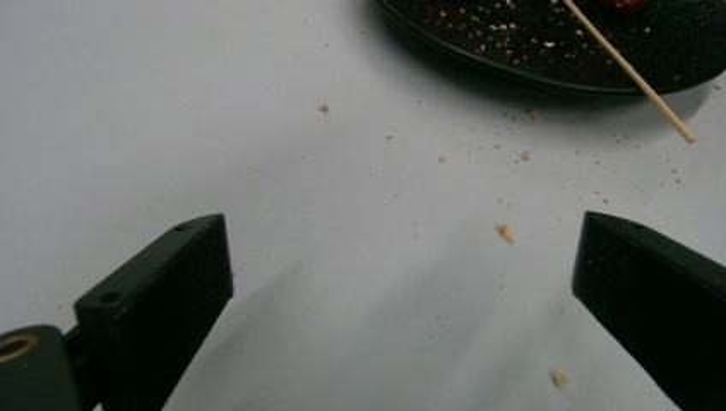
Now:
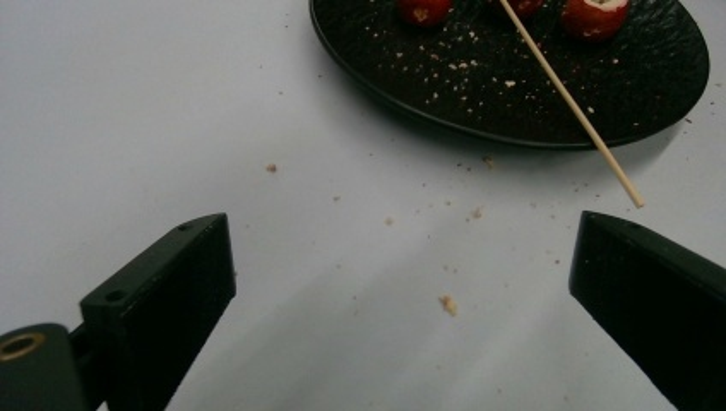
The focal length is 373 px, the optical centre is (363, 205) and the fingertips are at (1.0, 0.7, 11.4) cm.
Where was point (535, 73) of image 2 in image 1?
[571, 37]
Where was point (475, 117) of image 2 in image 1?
[521, 66]
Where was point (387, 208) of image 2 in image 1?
[439, 148]
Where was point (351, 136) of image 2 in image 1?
[399, 85]
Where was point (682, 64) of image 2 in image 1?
[713, 31]
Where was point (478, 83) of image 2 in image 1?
[519, 42]
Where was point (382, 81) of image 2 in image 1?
[430, 28]
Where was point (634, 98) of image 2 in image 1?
[670, 59]
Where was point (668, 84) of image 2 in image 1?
[702, 48]
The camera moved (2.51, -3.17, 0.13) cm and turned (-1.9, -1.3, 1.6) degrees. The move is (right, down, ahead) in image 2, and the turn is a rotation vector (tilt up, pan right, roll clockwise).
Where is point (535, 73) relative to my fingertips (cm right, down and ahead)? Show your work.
In image 1: (571, 37)
Lens distortion: small
Without the rotation = (571, 37) rotated by (1.9, 1.3, -1.6) degrees = (581, 13)
Disparity in y = 13 - 73 = -60 px
Pixels from centre = 13 - 205 = -192 px
Depth = (focal length * move down - pixels from centre * move ahead) / disparity = (373 * (-3.17) - (-192) * 0.13) / (-60) = (-1182.41 - (-24.96)) / (-60) = -1157.45 / (-60) = 19.3 cm
Right of the camera = (x - centre x) * depth / focal length = (535 - 363) * 19.3 / 373 = 8.9 cm
Down from the camera = (y - centre y) * depth / focal length = (73 - 205) * 19.3 / 373 = -6.8 cm
Offset = (right, down, depth) - fingertips = (8.9, -6.8, 19.3) - (1.0, 0.7, 11.4) = (7.9, -7.5, 7.9) cm
Would the fingertips close on that exact spot? no
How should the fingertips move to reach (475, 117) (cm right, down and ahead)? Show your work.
In image 1: (521, 66)
Lens distortion: small
Without the rotation = (521, 66) rotated by (1.9, 1.3, -1.6) degrees = (529, 46)
Disparity in y = 46 - 117 = -71 px
Pixels from centre = 46 - 205 = -159 px
Depth = (focal length * move down - pixels from centre * move ahead) / disparity = (373 * (-3.17) - (-159) * 0.13) / (-71) = (-1182.41 - (-20.67)) / (-71) = -1161.74 / (-71) = 16.4 cm
Right of the camera = (x - centre x) * depth / focal length = (475 - 363) * 16.4 / 373 = 4.9 cm
Down from the camera = (y - centre y) * depth / focal length = (117 - 205) * 16.4 / 373 = -3.9 cm
Offset = (right, down, depth) - fingertips = (4.9, -3.9, 16.4) - (1.0, 0.7, 11.4) = (3.9, -4.6, 5.0) cm
Would the fingertips close on that exact spot? no
